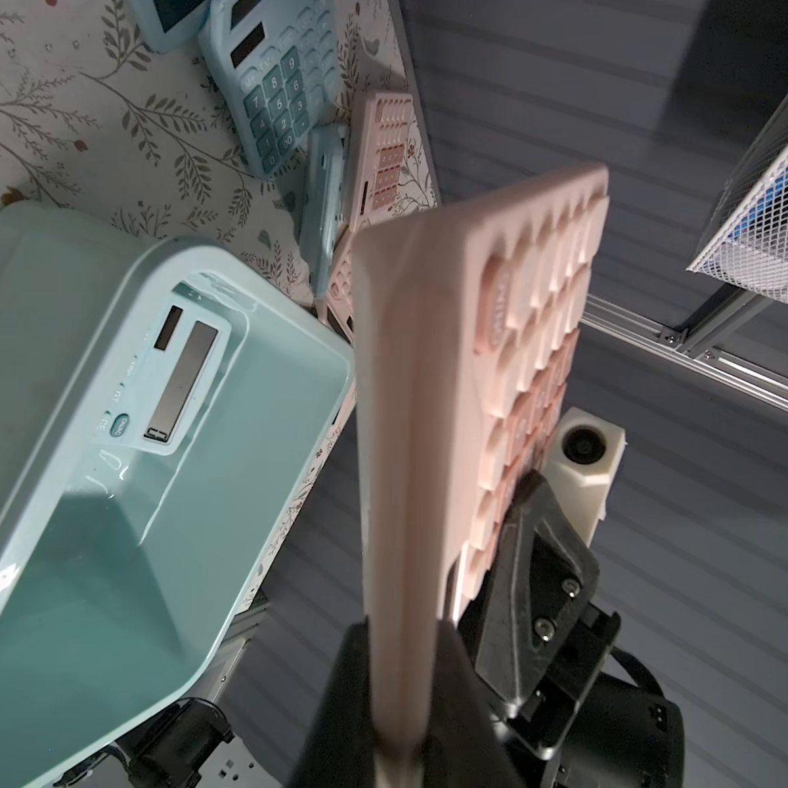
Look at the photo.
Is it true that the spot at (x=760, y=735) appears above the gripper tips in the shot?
no
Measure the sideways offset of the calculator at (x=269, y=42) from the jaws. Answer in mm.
84 mm to the left
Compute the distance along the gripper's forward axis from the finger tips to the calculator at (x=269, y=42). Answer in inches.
12.1 in
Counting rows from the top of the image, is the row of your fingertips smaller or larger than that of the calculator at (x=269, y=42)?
larger
